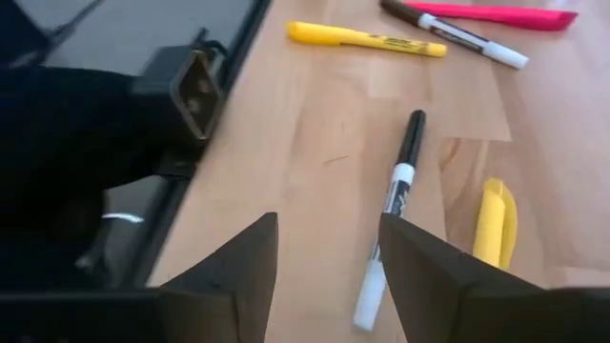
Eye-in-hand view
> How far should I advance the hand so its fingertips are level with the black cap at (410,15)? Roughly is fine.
Estimated 20cm.
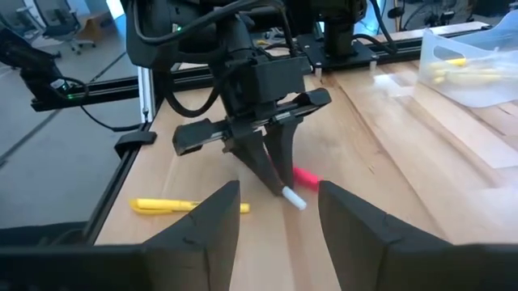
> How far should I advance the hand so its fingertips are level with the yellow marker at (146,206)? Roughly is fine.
Estimated 14cm.
